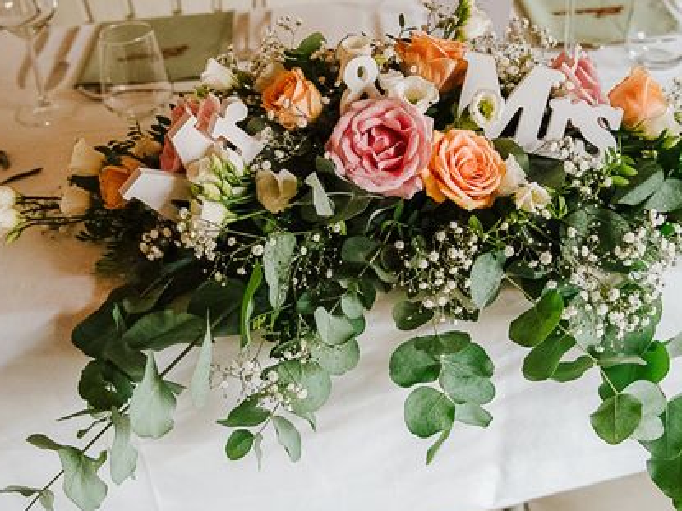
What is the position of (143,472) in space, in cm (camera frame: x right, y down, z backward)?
(-25, 28, -115)

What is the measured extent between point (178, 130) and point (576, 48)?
1.49 ft

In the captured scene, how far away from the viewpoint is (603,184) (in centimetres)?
91

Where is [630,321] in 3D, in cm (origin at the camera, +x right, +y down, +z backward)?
(31, 7, -95)

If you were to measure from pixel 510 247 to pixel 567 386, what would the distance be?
0.99ft

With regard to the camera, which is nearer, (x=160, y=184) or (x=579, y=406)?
(x=160, y=184)

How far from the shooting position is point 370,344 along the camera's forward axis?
1.05 metres

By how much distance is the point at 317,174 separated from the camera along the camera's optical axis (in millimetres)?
893

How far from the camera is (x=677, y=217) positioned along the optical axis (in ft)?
3.13

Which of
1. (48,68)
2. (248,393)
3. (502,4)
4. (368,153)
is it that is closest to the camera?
(368,153)

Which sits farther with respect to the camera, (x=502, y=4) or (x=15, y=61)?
(x=15, y=61)

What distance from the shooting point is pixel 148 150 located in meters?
1.05

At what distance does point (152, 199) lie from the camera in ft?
3.10

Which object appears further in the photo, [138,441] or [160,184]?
[138,441]

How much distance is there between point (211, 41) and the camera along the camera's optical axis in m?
1.68

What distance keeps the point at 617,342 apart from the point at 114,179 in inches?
23.2

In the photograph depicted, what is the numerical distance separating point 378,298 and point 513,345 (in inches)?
6.8

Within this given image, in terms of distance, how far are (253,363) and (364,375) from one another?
22 cm

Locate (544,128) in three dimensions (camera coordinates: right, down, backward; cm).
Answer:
(22, -14, -95)

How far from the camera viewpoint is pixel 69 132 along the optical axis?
4.63ft

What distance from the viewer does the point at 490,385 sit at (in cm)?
97

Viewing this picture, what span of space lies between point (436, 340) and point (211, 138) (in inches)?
12.4

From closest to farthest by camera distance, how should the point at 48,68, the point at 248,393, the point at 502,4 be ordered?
1. the point at 248,393
2. the point at 502,4
3. the point at 48,68
